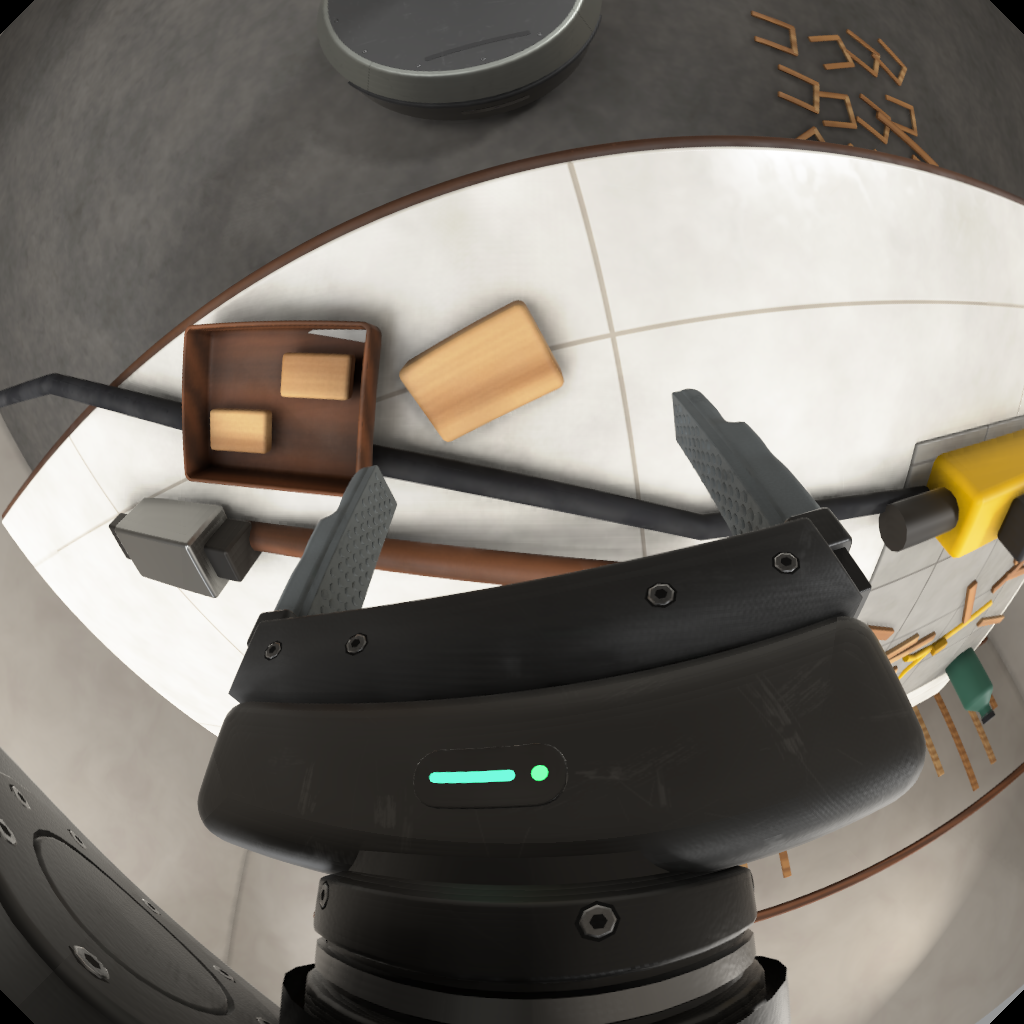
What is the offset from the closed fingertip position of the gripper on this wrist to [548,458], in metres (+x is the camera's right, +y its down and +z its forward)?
(0.022, -0.017, 0.157)

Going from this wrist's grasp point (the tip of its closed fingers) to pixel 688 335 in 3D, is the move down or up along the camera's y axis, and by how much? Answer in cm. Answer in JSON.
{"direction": "up", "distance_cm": 9.4}

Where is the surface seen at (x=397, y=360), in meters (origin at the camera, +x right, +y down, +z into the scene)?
(-0.076, -0.101, 0.261)

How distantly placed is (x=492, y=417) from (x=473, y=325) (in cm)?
6.0

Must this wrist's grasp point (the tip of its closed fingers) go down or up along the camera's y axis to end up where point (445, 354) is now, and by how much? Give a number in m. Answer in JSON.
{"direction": "up", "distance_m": 0.072}

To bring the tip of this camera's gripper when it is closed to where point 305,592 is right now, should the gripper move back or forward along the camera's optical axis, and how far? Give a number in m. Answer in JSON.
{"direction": "back", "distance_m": 0.048}

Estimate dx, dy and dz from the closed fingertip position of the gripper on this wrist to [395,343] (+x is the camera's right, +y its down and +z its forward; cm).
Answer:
(-8.1, -8.8, 10.3)

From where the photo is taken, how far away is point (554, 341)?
0.254 m

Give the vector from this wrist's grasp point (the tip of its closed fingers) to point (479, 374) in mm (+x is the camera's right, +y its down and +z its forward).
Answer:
(-24, -61, 96)

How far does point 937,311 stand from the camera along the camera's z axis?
200 millimetres

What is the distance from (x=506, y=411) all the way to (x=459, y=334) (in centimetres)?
5.7

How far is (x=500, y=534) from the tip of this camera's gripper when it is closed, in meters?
0.207

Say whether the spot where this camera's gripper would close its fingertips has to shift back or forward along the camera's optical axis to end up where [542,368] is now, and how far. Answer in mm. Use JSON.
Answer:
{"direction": "forward", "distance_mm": 94}

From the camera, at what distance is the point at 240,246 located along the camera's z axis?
0.798 meters

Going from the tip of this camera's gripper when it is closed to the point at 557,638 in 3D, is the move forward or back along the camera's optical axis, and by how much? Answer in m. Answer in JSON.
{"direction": "back", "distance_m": 0.093}

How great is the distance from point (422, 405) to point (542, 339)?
8.6 centimetres

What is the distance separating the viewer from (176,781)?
1651mm

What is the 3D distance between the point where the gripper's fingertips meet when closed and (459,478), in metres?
0.147

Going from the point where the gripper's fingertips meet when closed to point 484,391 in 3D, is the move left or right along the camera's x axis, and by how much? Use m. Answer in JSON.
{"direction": "left", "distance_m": 0.022}

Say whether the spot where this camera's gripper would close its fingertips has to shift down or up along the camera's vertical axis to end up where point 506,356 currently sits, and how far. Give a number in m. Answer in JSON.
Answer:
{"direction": "up", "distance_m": 0.070}
